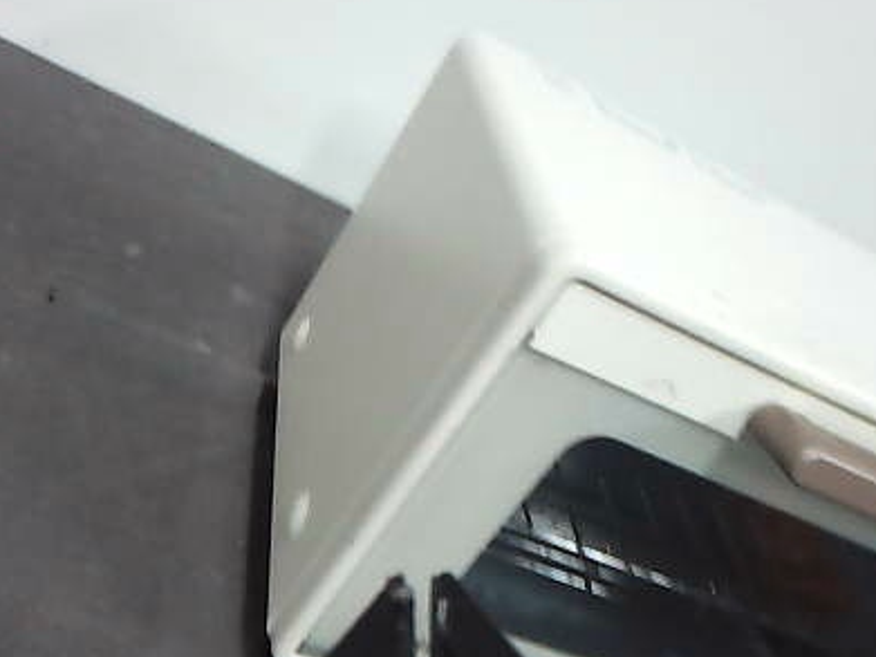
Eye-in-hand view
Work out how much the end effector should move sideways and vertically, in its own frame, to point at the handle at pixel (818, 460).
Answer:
right: 10.7 centimeters, down: 5.0 centimeters
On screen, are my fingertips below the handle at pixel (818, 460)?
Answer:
yes
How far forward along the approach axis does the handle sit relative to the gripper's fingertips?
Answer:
about 13.5 centimeters
